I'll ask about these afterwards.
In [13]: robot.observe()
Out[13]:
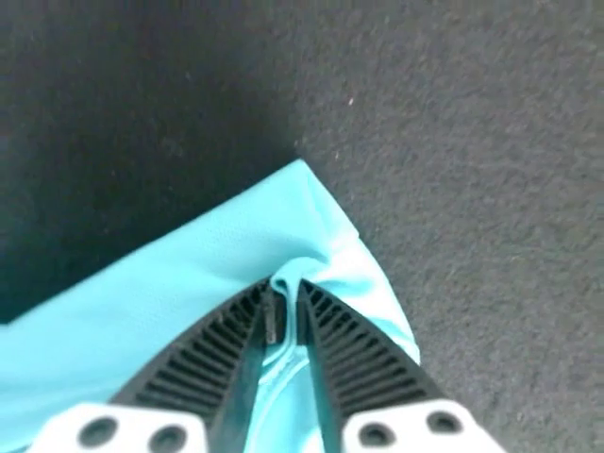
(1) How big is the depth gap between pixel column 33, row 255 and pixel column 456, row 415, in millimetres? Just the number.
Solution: 77
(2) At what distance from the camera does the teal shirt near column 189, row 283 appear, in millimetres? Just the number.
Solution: 142
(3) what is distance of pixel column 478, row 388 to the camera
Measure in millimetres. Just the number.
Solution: 155
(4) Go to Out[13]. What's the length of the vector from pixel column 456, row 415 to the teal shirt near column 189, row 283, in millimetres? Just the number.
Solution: 93
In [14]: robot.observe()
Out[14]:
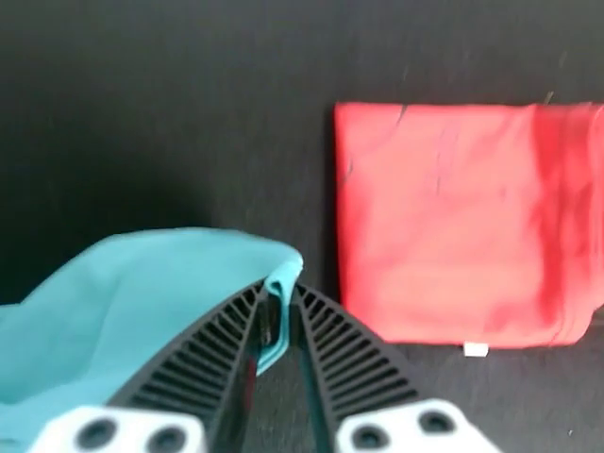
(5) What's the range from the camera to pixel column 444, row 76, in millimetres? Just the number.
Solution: 301
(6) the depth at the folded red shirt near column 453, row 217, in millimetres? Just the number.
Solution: 266
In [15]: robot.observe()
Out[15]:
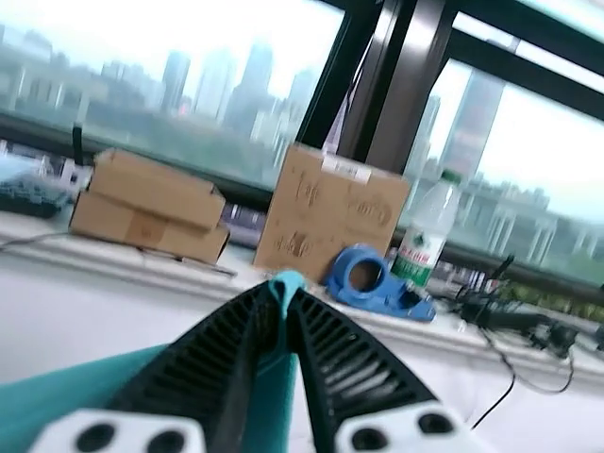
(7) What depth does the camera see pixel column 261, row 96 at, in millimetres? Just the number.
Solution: 797
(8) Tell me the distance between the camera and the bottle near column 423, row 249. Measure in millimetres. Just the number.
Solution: 669
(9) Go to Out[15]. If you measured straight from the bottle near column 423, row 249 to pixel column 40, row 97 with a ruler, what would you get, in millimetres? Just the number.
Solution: 685
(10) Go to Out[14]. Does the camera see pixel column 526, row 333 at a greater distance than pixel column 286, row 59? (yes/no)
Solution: no
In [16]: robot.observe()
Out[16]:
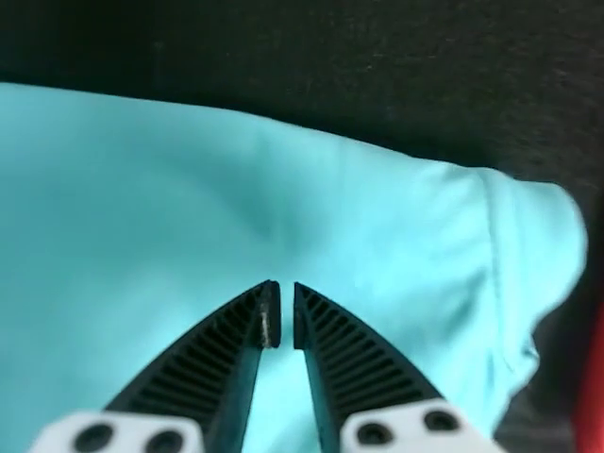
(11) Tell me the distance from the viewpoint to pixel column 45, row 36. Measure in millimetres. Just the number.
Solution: 170
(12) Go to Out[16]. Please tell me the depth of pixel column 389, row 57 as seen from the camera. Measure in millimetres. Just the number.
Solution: 169
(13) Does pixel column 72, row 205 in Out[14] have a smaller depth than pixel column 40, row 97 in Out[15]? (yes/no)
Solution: yes
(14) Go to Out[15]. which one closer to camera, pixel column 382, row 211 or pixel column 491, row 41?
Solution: pixel column 382, row 211
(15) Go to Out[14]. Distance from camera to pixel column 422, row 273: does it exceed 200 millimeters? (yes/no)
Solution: yes
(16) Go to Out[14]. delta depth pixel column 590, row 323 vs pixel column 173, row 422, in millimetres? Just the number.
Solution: 194
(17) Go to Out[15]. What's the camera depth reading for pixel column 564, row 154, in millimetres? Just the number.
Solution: 942
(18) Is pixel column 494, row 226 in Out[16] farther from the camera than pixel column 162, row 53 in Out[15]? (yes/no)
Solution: no
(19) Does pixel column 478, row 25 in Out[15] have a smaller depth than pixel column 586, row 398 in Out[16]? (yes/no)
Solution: no
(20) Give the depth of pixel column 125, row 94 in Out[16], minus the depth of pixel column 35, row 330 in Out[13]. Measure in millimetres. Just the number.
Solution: 28
